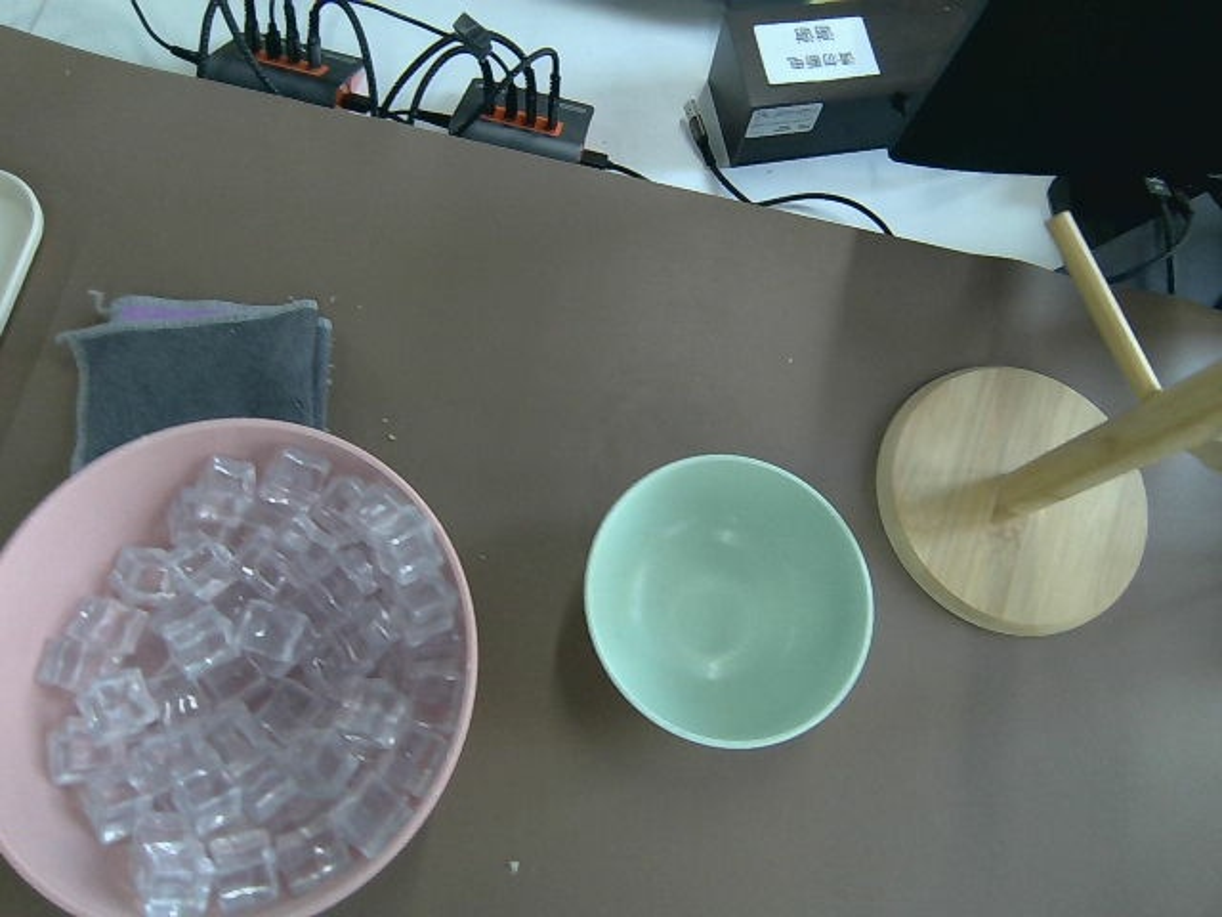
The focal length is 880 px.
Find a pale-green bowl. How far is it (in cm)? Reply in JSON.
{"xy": [728, 577], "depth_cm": 45.8}
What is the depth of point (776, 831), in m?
0.43
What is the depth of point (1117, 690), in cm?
46.8
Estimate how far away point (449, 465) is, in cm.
47.4
